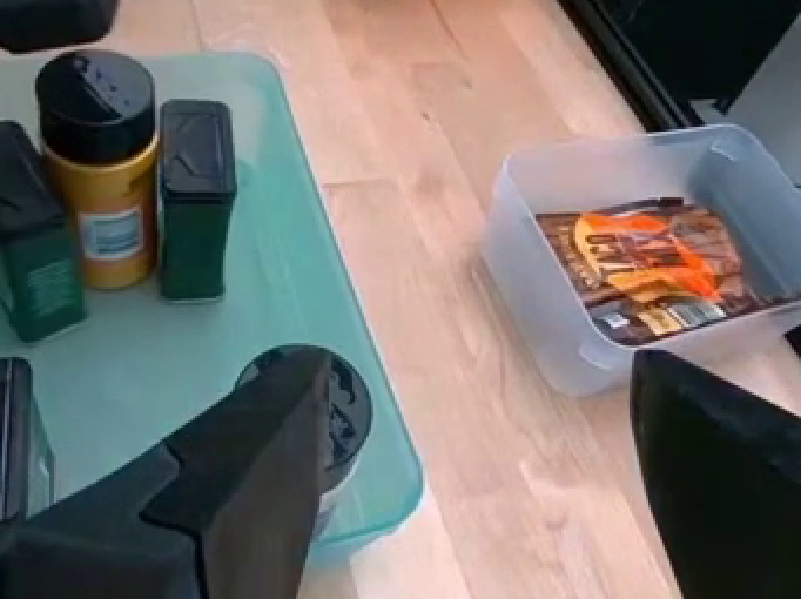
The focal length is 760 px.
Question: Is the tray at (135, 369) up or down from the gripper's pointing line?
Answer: Down

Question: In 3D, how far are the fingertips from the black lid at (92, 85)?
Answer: 10 inches

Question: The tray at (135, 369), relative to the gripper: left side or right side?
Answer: Left

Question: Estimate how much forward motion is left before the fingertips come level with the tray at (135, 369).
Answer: 8 inches

